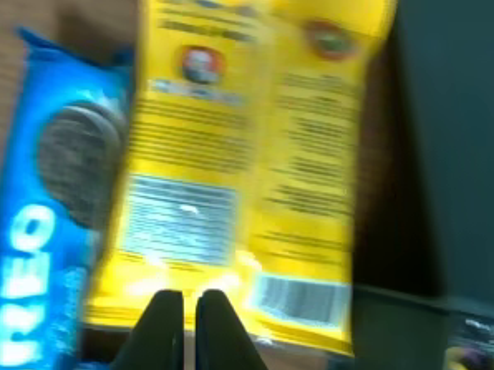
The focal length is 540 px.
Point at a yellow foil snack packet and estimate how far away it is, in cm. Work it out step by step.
Location: (266, 27)
Opposite edges: (131, 132), (355, 163)
Size in pixels = √((355 - 131)² + (163 - 132)²) = 226 px
Real size ≈ 9.6 cm
Depth = focal length × real size / size in pixels = 540 × 9.6 / 226 = 22.9 cm
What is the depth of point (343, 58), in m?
0.238
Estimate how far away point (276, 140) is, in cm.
22.5
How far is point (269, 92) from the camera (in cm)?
22.8
